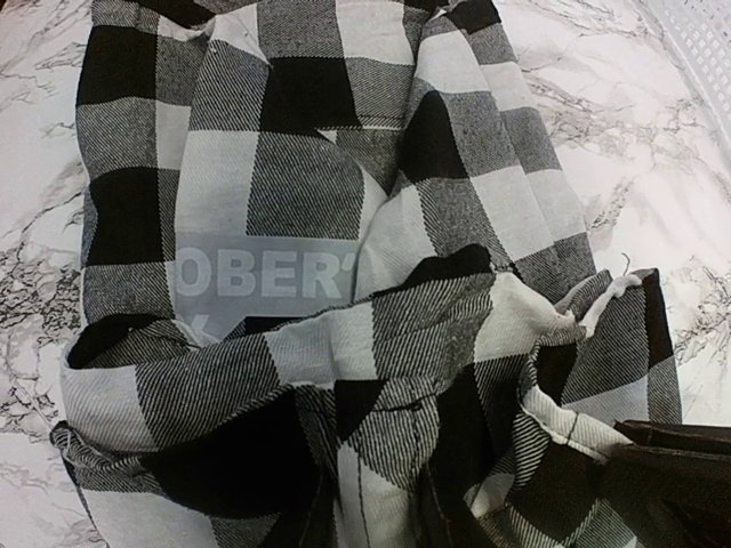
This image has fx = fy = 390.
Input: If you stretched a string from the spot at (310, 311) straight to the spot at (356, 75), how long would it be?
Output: around 10.9 cm
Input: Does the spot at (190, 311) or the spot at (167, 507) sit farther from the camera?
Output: the spot at (190, 311)
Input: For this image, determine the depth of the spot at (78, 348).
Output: around 8.3 cm
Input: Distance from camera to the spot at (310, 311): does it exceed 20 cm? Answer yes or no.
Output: no
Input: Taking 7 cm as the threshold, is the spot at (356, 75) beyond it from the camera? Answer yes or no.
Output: yes
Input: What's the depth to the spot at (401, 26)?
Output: around 17.3 cm
